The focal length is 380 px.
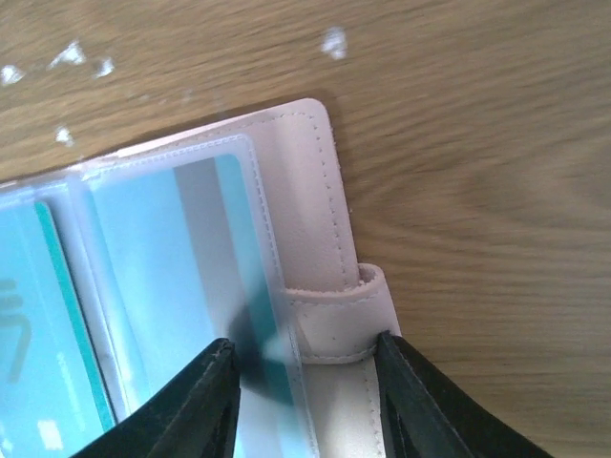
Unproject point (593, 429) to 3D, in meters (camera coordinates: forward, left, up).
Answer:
(0.087, -0.067, -0.047)

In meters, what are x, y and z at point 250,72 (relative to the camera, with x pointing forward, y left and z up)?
(0.094, 0.014, 0.040)

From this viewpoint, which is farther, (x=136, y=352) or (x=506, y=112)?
(x=136, y=352)

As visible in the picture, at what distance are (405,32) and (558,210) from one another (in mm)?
51

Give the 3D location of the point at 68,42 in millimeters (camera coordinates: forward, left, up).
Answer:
(107, 69, 54)

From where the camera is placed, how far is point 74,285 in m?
0.121

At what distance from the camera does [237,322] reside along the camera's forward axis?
0.335 ft

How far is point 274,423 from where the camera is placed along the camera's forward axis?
0.346ft

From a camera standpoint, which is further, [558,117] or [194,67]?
[194,67]

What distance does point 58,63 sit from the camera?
10.9cm

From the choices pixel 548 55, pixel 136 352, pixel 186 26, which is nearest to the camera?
pixel 548 55

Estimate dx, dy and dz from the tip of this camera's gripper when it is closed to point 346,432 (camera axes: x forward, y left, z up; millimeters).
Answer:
(5, -10, -22)

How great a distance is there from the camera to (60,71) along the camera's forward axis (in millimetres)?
109

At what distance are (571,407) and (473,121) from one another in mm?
71

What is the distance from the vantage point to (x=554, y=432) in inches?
3.52

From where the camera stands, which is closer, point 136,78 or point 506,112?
point 506,112

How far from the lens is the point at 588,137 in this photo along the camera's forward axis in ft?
0.251

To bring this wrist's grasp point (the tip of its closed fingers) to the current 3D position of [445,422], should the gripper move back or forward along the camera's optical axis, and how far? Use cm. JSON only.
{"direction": "back", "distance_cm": 3.9}

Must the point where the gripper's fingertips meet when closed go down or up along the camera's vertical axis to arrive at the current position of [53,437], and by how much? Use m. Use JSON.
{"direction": "down", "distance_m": 0.045}

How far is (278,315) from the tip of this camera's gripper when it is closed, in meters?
0.014

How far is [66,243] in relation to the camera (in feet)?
0.389

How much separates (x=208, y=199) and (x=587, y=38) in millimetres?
90

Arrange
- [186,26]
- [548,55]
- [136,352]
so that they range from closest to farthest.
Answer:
[548,55] < [186,26] < [136,352]

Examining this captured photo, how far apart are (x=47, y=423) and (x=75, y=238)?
0.077 m

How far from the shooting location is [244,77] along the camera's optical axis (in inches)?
3.71

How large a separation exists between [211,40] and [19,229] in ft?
0.301

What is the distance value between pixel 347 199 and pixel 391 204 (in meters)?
0.011
